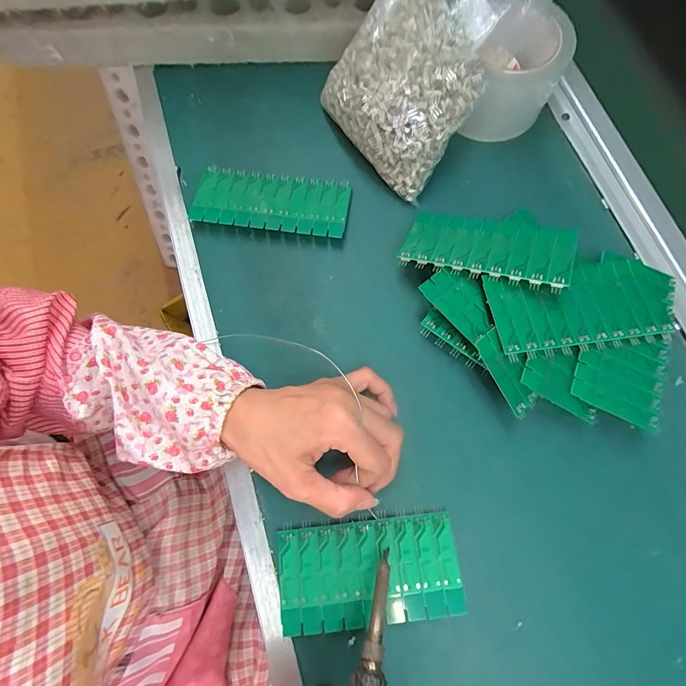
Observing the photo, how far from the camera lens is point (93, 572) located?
0.226 m

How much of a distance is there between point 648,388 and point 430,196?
233 mm

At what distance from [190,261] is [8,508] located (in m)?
0.211

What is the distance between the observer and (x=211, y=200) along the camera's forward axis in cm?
33.7

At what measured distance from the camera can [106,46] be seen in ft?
1.205

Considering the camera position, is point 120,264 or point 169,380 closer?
point 169,380

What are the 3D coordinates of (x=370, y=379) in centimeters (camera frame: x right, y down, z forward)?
(2.1, 2.8, 28.2)

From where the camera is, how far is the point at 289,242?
32.9cm

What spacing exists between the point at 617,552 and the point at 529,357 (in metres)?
0.153

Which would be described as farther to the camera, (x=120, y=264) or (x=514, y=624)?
(x=120, y=264)

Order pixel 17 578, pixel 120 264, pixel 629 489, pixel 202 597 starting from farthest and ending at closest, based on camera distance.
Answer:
pixel 120 264 > pixel 202 597 > pixel 629 489 > pixel 17 578

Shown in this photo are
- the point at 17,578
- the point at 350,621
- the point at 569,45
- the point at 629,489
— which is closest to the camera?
the point at 17,578

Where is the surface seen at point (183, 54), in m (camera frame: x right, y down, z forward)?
(-0.166, -0.301, 0.382)

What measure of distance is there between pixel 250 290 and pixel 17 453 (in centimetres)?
19.2

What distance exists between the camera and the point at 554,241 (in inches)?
10.99

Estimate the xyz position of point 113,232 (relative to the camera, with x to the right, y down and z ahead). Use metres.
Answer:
(-0.827, -0.400, 1.326)

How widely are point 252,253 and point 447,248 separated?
0.169m

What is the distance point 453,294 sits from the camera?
28.0cm

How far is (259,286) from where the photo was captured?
32.5 cm

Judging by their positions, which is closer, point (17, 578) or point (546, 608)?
point (17, 578)

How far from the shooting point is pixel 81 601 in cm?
21.2

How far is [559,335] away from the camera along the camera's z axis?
265mm

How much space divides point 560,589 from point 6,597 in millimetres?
329
